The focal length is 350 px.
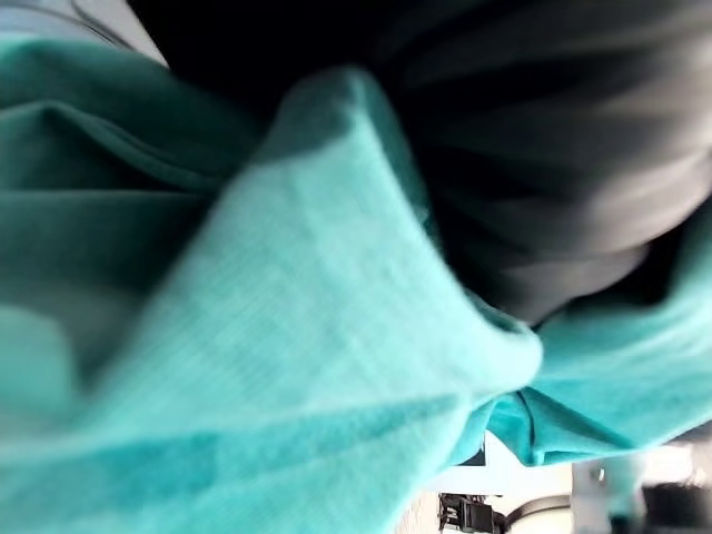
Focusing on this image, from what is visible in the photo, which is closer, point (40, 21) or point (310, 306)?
point (310, 306)

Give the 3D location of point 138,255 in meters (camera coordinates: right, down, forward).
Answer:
(-0.056, -0.008, 0.087)

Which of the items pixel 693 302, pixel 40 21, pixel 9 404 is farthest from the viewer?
pixel 40 21

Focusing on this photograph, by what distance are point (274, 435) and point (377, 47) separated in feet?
0.289

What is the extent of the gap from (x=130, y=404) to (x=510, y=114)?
0.308ft

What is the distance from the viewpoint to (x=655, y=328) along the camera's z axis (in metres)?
0.092

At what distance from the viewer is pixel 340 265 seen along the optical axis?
7.8cm

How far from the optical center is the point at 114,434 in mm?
71

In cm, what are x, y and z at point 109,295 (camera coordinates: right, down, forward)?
(-6.0, 0.2, 8.3)

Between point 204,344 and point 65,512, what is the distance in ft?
0.134

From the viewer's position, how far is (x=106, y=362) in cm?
7.1

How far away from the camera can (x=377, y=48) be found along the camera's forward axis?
0.233ft

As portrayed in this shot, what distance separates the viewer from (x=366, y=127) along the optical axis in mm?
71

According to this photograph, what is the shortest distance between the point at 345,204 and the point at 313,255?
1.3 centimetres

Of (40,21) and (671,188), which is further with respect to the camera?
(40,21)

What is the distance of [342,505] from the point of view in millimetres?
83

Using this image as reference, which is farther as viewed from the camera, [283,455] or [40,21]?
[40,21]

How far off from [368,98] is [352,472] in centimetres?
8.5

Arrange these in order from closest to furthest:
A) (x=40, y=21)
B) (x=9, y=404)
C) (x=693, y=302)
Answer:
(x=9, y=404) → (x=693, y=302) → (x=40, y=21)

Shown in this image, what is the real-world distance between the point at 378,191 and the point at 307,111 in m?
0.022

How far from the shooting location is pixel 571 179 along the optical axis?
69 mm

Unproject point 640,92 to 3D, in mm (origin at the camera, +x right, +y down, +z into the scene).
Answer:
(47, -33, 58)

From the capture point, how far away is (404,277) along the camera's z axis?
0.081 m
